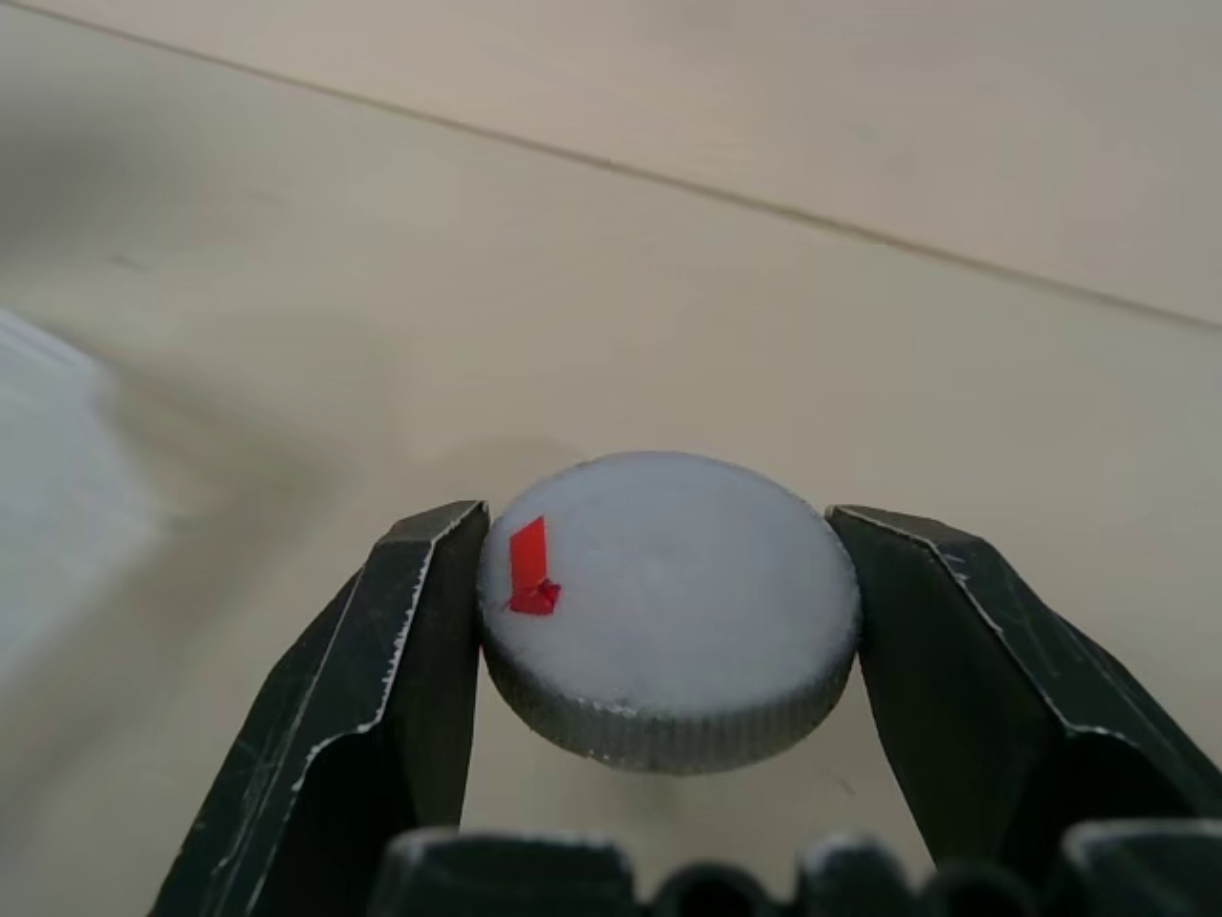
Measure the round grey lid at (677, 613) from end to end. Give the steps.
Real size ~ 4.3 cm
Endpoints: (482, 613), (860, 613)
Apparent size = 860 - 482 = 378 px
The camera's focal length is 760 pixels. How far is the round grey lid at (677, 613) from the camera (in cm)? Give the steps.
Distance from the camera = focal length * real size / apparent size = 760 * 4.3 / 378 = 8.6 cm
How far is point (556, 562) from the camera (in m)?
0.088
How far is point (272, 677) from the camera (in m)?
0.064
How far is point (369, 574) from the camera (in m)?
0.073
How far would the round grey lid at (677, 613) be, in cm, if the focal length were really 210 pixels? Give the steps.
Distance from the camera = focal length * real size / apparent size = 210 * 4.3 / 378 = 2.4 cm
